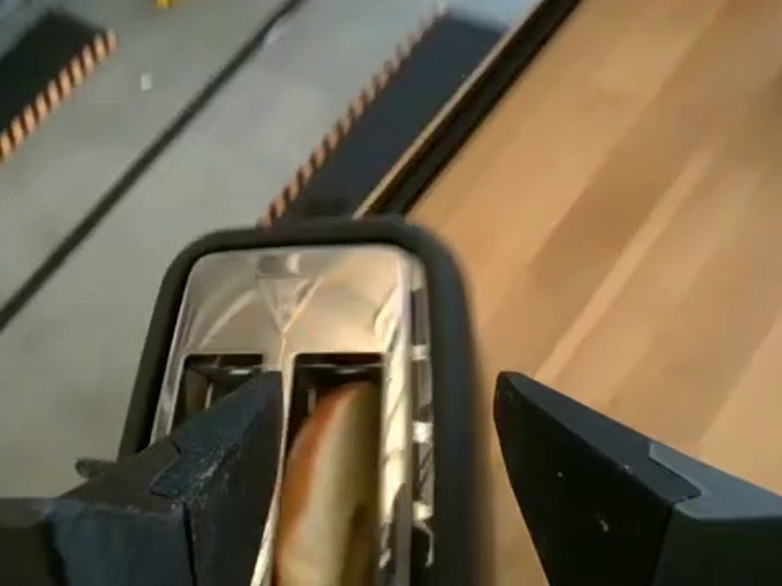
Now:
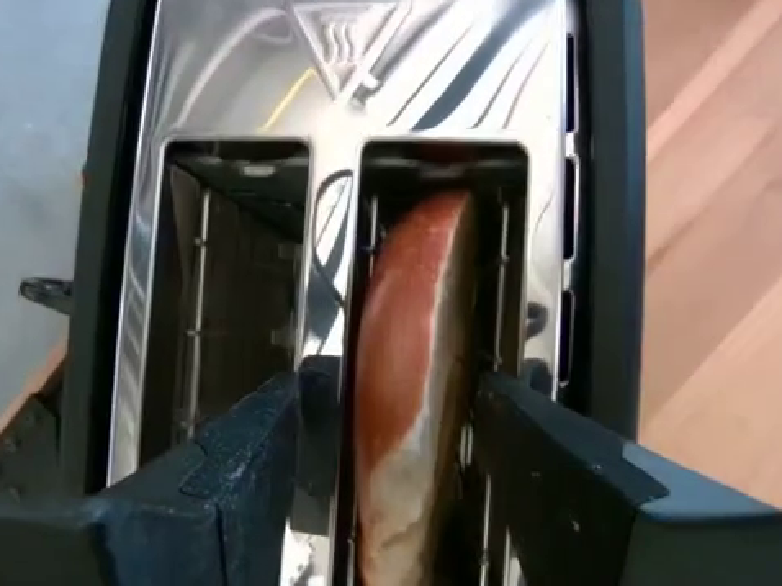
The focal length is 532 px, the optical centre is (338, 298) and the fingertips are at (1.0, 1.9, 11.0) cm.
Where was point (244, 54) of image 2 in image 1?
[233, 307]
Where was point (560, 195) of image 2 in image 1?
[408, 383]
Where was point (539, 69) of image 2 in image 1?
[393, 310]
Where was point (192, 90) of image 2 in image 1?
[203, 327]
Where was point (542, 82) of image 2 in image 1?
[394, 316]
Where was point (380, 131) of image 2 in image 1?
[304, 347]
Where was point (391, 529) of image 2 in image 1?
out of view
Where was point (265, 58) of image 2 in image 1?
[243, 309]
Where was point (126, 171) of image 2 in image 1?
[160, 371]
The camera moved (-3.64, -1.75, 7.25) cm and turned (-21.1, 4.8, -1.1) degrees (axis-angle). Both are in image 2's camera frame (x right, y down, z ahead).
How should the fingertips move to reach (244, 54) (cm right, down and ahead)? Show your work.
Same point in image 1: (233, 307)
Lens distortion: small
Without the rotation = (233, 307) rotated by (21.1, -4.8, 1.1) degrees = (178, 98)
Disparity in x = 178 - 244 = -66 px
Pixels from centre = 178 - 338 = -160 px
Depth = (focal length * move right - pixels from centre * move ahead) / disparity = (532 * (-3.64) - (-160) * 7.25) / (-66) = (-1936.48 - (-1160)) / (-66) = -776.48 / (-66) = 11.8 cm
Right of the camera = (x - centre x) * depth / focal length = (244 - 338) * 11.8 / 532 = -2.1 cm
Down from the camera = (y - centre y) * depth / focal length = (54 - 298) * 11.8 / 532 = -5.4 cm
Offset = (right, down, depth) - fingertips = (-2.1, -5.4, 11.8) - (1.0, 1.9, 11.0) = (-3.1, -7.3, 0.8) cm
Between the fingers? no
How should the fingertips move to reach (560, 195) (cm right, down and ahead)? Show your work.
Same point in image 1: (408, 383)
Lens distortion: small
Without the rotation = (408, 383) rotated by (21.1, -4.8, 1.1) degrees = (363, 186)
Disparity in x = 363 - 560 = -197 px
Pixels from centre = 363 - 338 = 25 px
Depth = (focal length * move right - pixels from centre * move ahead) / disparity = (532 * (-3.64) - 25 * 7.25) / (-197) = (-1936.48 - 181.25) / (-197) = -2117.73 / (-197) = 10.7 cm
Right of the camera = (x - centre x) * depth / focal length = (560 - 338) * 10.7 / 532 = 4.5 cm
Down from the camera = (y - centre y) * depth / focal length = (195 - 298) * 10.7 / 532 = -2.1 cm
Offset = (right, down, depth) - fingertips = (4.5, -2.1, 10.7) - (1.0, 1.9, 11.0) = (3.5, -4.0, -0.3) cm
Between the fingers? no
